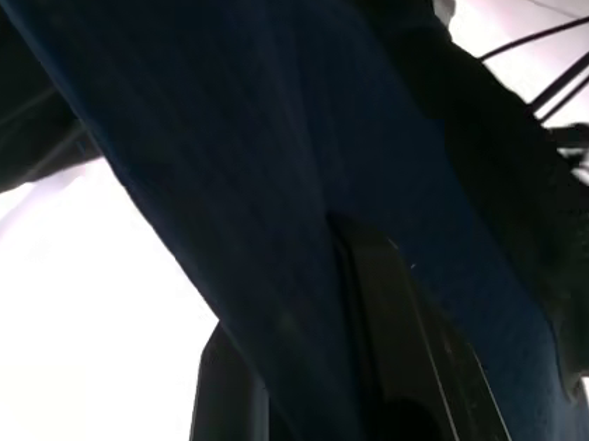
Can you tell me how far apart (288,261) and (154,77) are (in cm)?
3.2

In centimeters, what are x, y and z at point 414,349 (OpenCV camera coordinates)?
(1.4, 1.5, 6.8)

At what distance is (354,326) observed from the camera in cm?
7.1

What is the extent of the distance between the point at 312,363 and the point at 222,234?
19 mm

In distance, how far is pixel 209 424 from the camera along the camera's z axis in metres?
0.062

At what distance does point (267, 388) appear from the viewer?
0.067m

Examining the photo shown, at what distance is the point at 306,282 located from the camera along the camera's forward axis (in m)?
0.074

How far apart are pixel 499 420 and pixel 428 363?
11mm

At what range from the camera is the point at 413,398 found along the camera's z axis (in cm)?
6.4

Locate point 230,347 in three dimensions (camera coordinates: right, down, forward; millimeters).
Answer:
(-8, 15, 67)

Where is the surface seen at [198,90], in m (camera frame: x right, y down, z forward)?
(-0.014, -0.019, 0.081)

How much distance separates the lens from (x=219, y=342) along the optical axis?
0.067 metres

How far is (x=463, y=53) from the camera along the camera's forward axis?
18.5cm

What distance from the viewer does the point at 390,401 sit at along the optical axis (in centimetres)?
6.3

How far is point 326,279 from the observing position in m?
0.076
